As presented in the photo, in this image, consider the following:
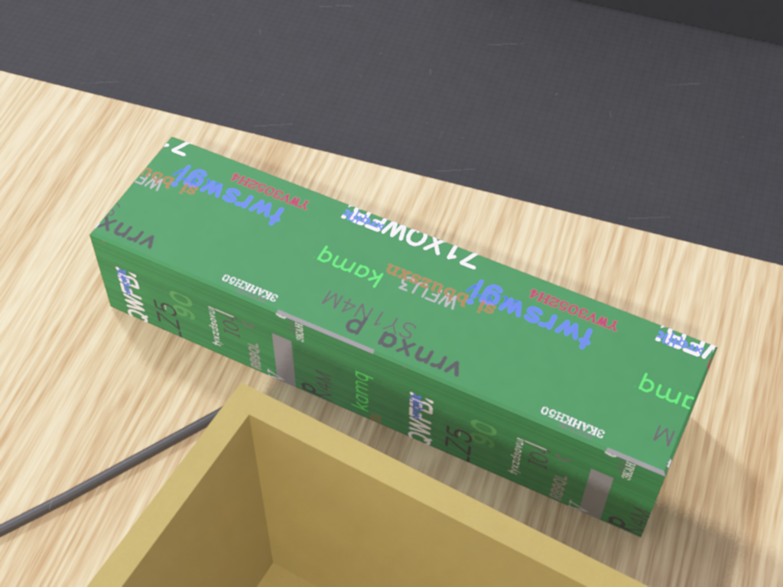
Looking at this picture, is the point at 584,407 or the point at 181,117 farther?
the point at 181,117

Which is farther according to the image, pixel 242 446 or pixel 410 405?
pixel 410 405

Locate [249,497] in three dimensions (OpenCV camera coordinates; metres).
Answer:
(-0.034, 0.050, 0.296)

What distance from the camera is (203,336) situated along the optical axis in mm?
376

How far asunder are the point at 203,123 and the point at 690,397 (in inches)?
8.09

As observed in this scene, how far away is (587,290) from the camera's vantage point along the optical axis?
39.7 centimetres

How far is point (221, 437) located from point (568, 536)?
121mm

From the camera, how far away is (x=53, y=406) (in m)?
0.369

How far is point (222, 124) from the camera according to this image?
1.537 metres

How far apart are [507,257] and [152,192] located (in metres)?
0.117

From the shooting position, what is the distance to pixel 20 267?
1.312 feet

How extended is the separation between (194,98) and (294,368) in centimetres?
125.1

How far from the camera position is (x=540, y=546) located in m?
0.254

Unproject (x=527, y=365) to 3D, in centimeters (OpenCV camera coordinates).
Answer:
(3.7, 2.0, 33.4)

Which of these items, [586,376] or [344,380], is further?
[344,380]

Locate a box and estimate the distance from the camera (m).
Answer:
[406, 330], 0.341 m

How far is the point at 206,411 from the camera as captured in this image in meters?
0.368

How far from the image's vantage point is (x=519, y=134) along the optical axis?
5.023ft
